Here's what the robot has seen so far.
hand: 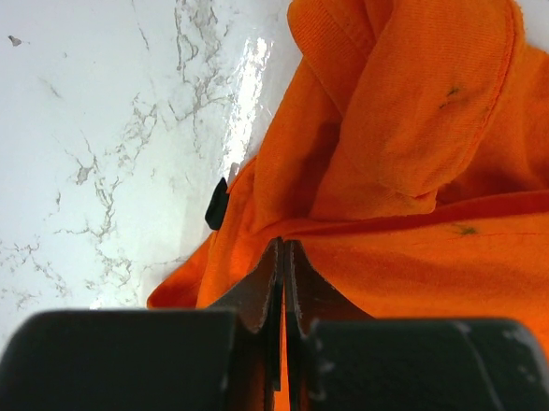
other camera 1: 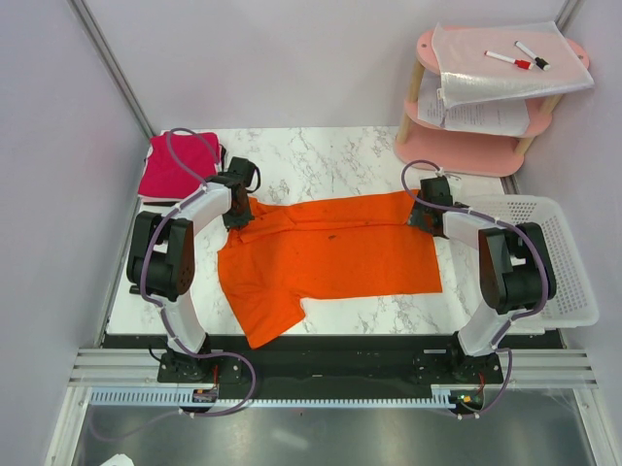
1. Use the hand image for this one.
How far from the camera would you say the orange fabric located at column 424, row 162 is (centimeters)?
10.3
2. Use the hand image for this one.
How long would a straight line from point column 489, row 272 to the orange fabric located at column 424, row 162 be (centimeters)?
7.8
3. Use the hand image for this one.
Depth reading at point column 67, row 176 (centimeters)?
18.1
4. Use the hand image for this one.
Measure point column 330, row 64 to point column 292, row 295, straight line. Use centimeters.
7.6
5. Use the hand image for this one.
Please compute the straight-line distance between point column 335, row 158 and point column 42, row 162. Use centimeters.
14.2
